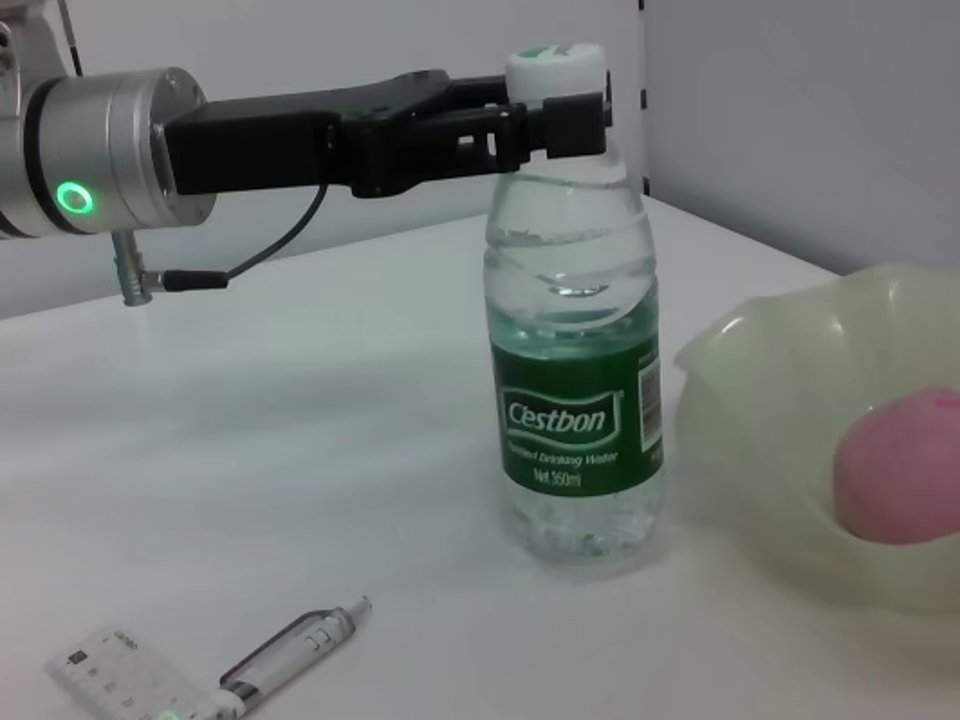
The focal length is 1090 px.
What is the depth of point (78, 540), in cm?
46.8
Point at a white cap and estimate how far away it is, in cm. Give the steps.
Location: (554, 67)
Endpoints: (508, 82), (606, 66)
Size in the image = sqrt((606 - 508)^2 + (82 - 66)^2) = 99 px
Actual size ≈ 3.0 cm
Distance = focal length * actual size / size in the image = 1090 * 3.0 / 99 = 33.0 cm
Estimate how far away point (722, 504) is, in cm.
43.5
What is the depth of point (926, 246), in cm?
58.1
